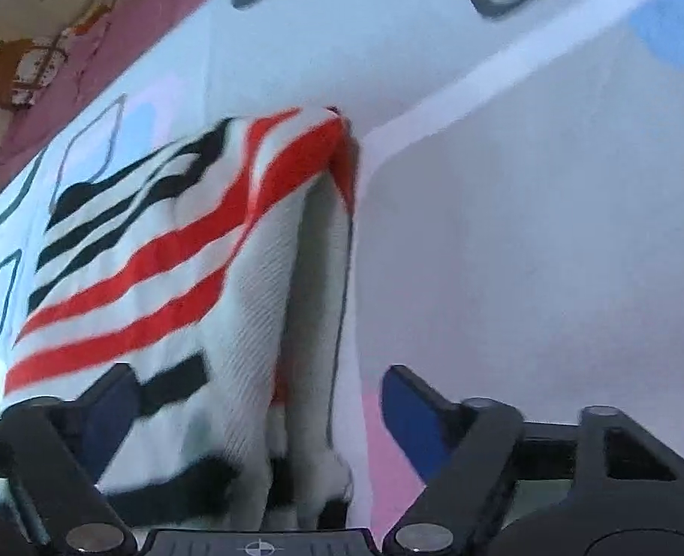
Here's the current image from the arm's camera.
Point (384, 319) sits 8.4 inches from the camera.
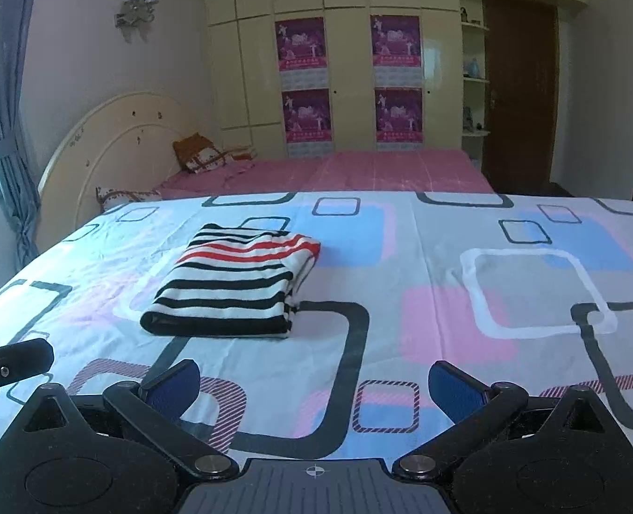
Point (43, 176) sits 40.5 inches from the camera.
